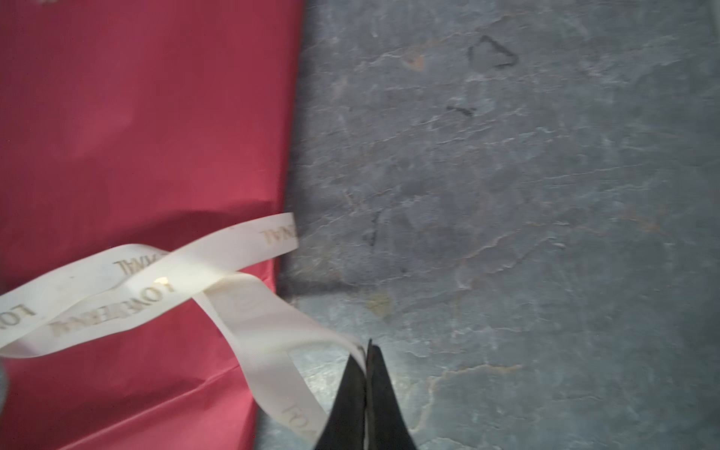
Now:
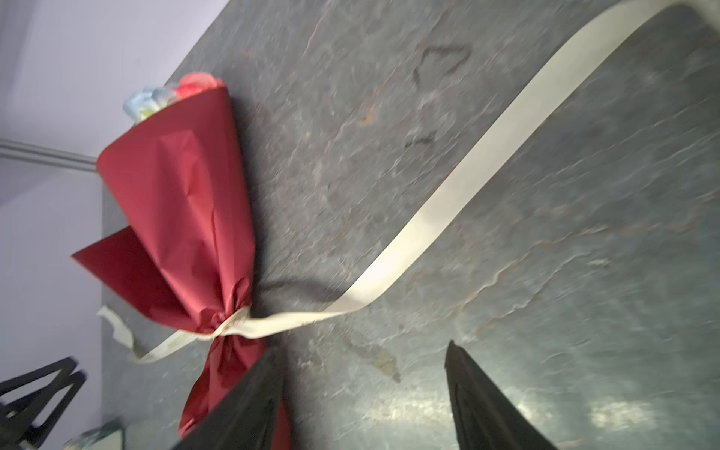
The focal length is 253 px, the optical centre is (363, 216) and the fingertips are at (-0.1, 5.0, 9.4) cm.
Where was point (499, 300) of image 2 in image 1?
[493, 260]
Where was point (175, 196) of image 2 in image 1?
out of view
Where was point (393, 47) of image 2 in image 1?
[455, 14]
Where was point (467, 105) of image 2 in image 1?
[505, 100]
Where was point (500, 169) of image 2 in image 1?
[516, 161]
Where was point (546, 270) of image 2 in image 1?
[529, 243]
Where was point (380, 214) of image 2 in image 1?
[407, 160]
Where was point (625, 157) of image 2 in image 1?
[586, 183]
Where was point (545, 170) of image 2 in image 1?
[544, 174]
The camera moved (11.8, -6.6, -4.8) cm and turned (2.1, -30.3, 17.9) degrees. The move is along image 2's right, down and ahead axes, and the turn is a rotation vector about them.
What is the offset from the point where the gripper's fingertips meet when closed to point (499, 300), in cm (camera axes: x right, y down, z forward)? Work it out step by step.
In image 1: (493, 260)
Lens distortion: small
With the camera's turn undone = (493, 260) rotated by (-2.1, 30.3, -17.9) degrees = (778, 201)
Parallax in x = 778 − 499 = 279 px
Pixels from centre = 778 − 363 = 415 px
Depth = (focal length × move right − pixels from centre × move ahead) ÷ parallax = (253 × 11.8 − 415 × (-4.8)) ÷ 279 = (2985.4 − (-1992)) ÷ 279 = 4977.4 ÷ 279 = 17.8 cm
Right of the camera ≈ 9.5 cm
Down from the camera ≈ 5.6 cm
Offset = (right, down, depth) − fingertips = (9.5, 5.6, 17.8) − (-0.1, 5.0, 9.4) = (9.6, 0.6, 8.4) cm
Would closing now pinch that exact spot? no
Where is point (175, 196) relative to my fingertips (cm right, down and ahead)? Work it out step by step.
In image 1: out of view, so can't triangulate
Depth ≈ 26.5 cm
Right of the camera ≈ -19.8 cm
Down from the camera ≈ -1.9 cm
Offset = (right, down, depth) − fingertips = (-19.8, -1.9, 26.5) − (-0.1, 5.0, 9.4) = (-19.7, -6.9, 17.1) cm
Would closing now pinch that exact spot? no
